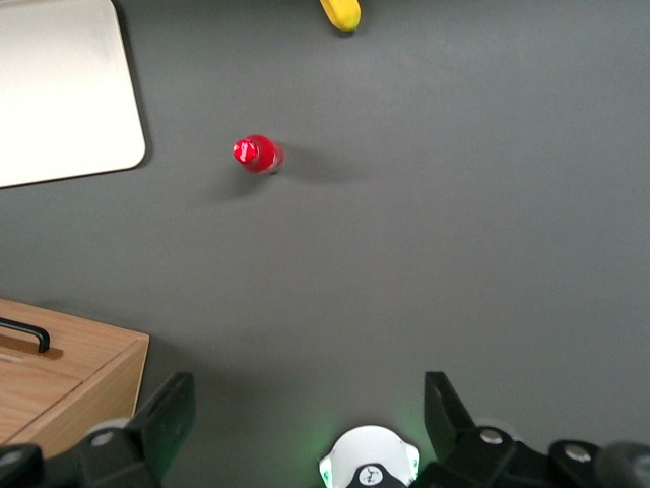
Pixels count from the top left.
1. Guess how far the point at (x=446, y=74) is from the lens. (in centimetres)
Estimated at 60.4 cm.
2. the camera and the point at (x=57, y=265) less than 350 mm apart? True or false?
false
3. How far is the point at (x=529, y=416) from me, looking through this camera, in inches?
Around 27.7 in.
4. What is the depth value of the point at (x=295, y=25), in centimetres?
It's roughly 59.4 cm from the lens.
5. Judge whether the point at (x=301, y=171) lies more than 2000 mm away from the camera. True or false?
false
